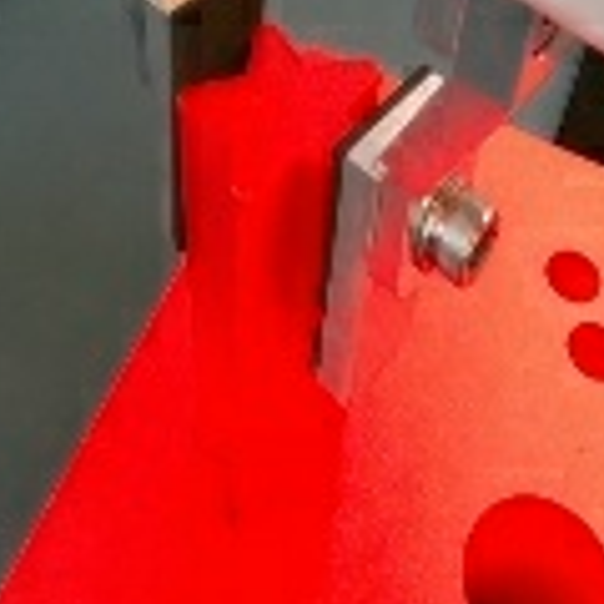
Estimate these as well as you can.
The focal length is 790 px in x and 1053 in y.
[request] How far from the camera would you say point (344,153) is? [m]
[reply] 0.123 meters
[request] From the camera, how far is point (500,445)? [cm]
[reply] 19.6 centimeters
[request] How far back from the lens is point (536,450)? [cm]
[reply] 19.6 centimeters
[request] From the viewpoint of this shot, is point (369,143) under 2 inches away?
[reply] No
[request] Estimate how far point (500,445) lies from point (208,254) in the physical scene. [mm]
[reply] 94 millimeters
